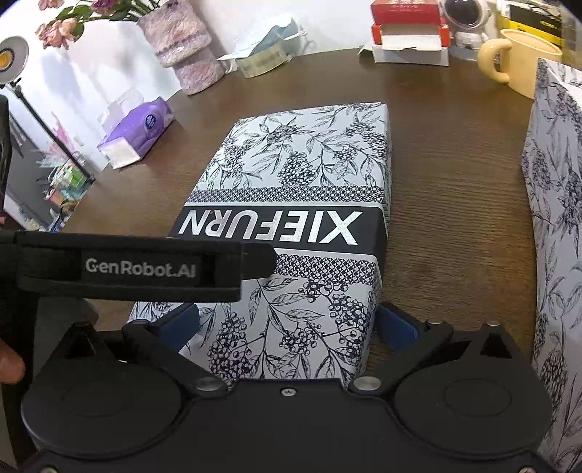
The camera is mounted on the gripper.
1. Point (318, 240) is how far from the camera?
14.7 centimeters
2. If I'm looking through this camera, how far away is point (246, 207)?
18.2 centimeters
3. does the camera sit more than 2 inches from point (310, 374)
Yes
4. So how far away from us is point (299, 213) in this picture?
16.3 centimeters
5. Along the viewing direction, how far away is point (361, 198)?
15.3 centimeters
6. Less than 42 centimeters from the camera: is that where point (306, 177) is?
Yes
